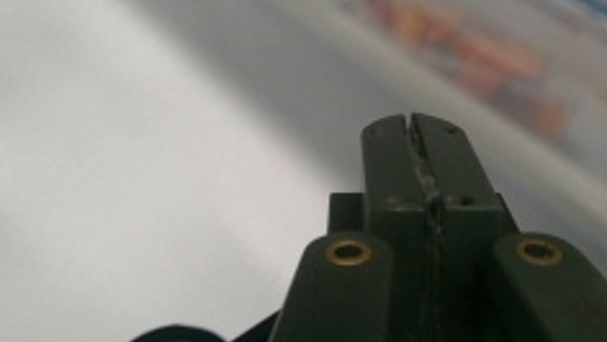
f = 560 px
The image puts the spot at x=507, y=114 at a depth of 8 inches.
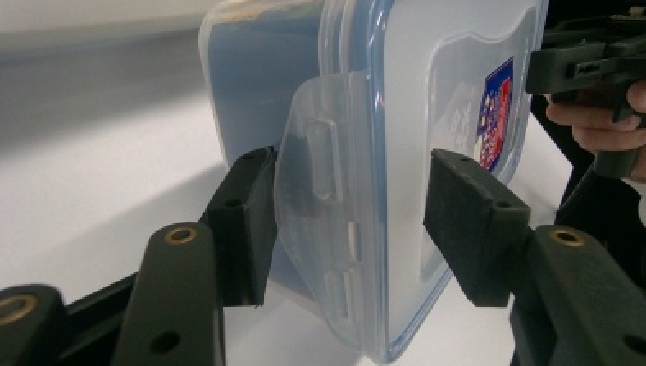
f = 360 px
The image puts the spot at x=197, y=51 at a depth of 8 inches.
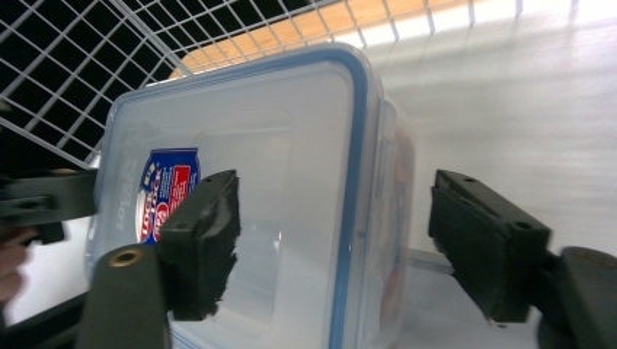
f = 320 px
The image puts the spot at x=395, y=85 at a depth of 9 inches.
